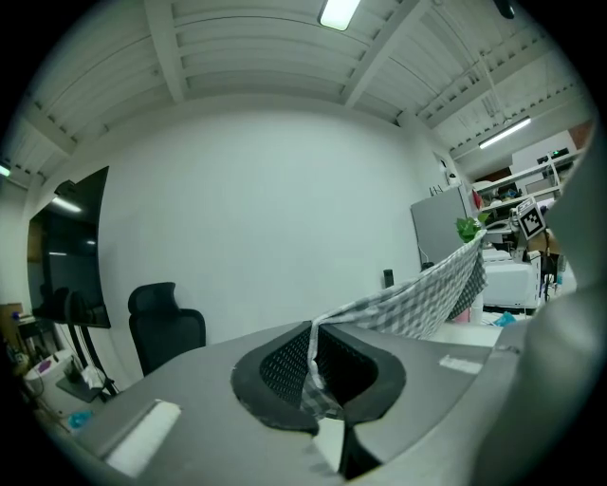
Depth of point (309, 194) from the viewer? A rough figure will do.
91 cm
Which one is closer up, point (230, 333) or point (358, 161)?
point (230, 333)
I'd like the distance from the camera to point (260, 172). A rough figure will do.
83 cm
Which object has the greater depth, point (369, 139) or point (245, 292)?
point (369, 139)
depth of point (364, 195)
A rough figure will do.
104 cm
